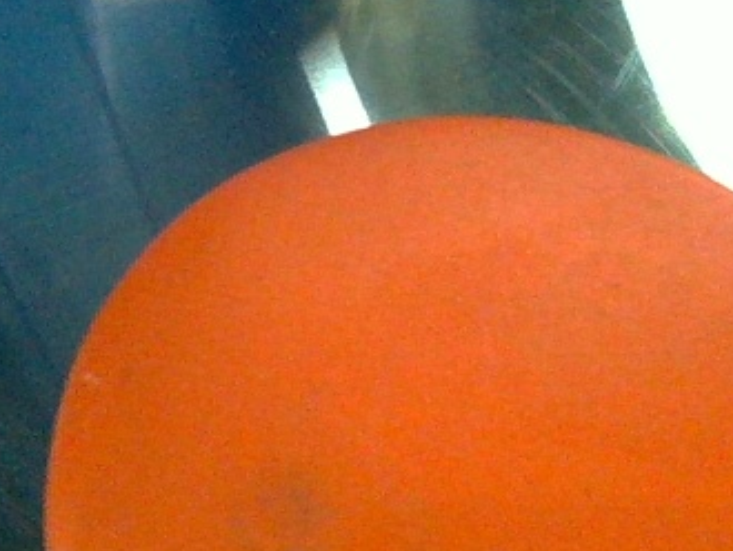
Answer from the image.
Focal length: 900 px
Input: distance from the surface at <476, 261> to the surface at <496, 276>?
Output: 2 millimetres.
Input: How far does the camera sit from the surface at <565, 323>?
A) 62 millimetres B) 17 millimetres C) 32 millimetres D) 119 millimetres
Output: A
Input: Are the camera and the surface at <678, 358> separated by more than 40 millimetres?
A) No B) Yes
Output: B
Input: Compute the depth of the surface at <476, 261> in camera coordinates.
A) 64 millimetres B) 35 millimetres C) 211 millimetres D) 116 millimetres
Output: A
